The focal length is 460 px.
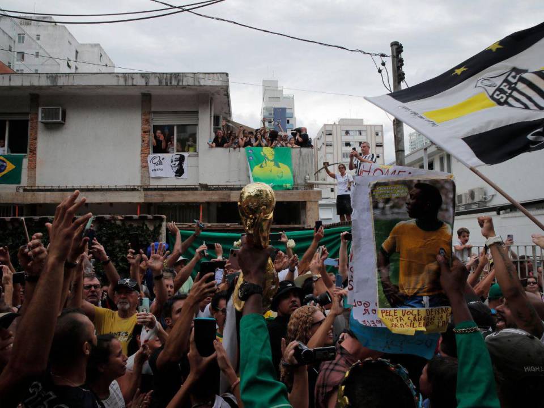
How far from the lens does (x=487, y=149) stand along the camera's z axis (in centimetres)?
271

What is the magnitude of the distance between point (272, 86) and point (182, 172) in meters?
62.5

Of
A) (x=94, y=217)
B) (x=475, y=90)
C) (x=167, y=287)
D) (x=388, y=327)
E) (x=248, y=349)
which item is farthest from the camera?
(x=94, y=217)

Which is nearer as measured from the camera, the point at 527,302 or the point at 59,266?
the point at 59,266

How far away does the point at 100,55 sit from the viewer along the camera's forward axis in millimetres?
44562

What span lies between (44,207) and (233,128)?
754 cm

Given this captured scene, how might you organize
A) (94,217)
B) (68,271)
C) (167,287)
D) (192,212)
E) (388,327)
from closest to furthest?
(388,327) < (68,271) < (167,287) < (94,217) < (192,212)

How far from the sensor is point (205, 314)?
4.35 m

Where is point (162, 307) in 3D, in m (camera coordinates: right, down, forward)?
(-1.02, 0.96, 4.28)

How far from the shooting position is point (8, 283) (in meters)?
4.54

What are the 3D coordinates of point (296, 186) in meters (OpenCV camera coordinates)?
(0.82, -0.60, 15.36)

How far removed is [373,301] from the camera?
2057 mm

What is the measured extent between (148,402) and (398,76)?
10706mm

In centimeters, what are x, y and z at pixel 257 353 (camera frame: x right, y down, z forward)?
(-5, 51, 156)

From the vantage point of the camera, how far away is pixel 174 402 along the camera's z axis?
254 cm

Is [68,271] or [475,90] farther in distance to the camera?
[475,90]

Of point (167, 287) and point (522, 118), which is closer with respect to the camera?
point (522, 118)

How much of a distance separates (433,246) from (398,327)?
1.24ft

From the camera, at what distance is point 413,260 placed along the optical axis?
1997 millimetres

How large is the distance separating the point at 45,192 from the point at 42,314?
15152 mm

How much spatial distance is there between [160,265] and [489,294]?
3344 mm

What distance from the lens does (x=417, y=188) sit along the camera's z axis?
201 cm

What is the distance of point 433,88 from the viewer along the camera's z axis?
3504mm
